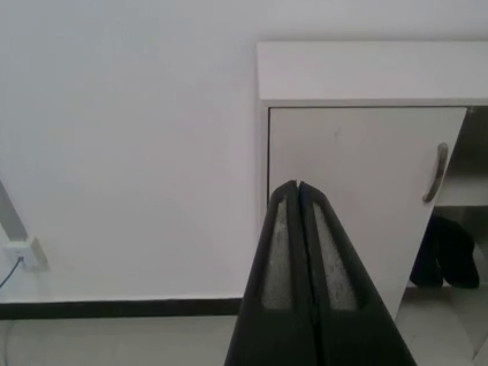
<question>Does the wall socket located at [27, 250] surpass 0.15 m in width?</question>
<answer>nope</answer>
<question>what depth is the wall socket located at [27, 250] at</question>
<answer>0.824 m</answer>
